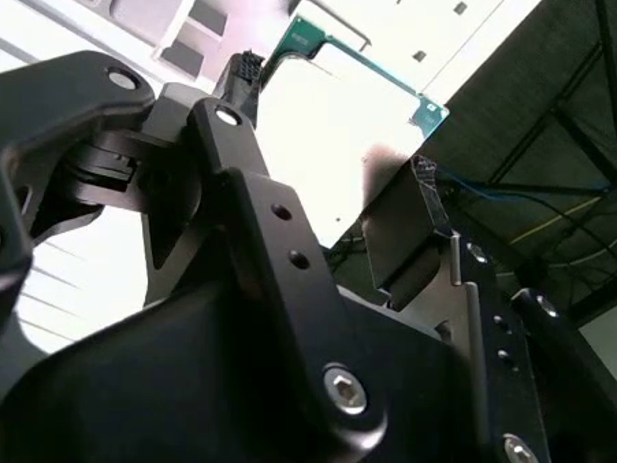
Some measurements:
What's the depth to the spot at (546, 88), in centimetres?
Around 132.1 cm.

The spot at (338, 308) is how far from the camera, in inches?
Around 3.2 in.

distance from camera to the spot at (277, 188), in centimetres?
Around 9.8 cm.

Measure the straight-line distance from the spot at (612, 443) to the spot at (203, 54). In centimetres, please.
Around 35.4 cm.

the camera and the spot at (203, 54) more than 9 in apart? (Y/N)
Y.

